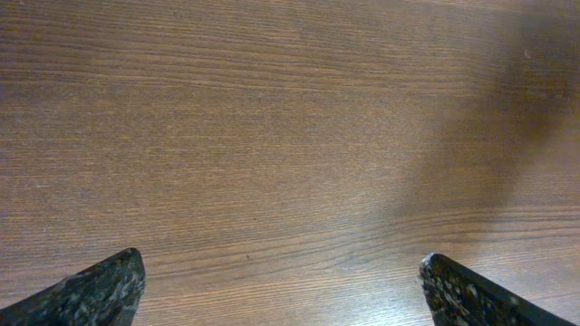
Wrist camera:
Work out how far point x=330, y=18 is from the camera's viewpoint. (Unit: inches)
approx. 11.7 in

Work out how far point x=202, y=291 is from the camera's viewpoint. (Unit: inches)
approx. 9.8 in

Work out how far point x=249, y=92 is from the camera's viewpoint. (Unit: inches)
approx. 10.7 in

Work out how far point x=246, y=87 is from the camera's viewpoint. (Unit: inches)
approx. 10.7 in

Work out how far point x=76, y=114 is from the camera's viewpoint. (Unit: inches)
approx. 9.3 in

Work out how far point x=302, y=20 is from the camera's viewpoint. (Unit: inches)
approx. 11.4 in

